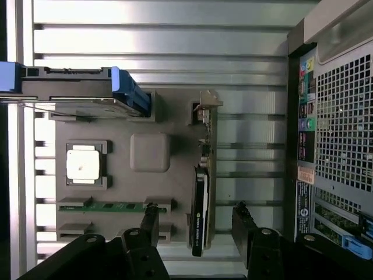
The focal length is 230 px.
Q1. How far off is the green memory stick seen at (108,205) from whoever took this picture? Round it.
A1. 12 in

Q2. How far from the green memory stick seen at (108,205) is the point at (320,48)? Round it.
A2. 12 in

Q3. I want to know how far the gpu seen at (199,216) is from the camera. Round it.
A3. 9 in

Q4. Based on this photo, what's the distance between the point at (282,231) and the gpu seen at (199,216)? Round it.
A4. 6 in

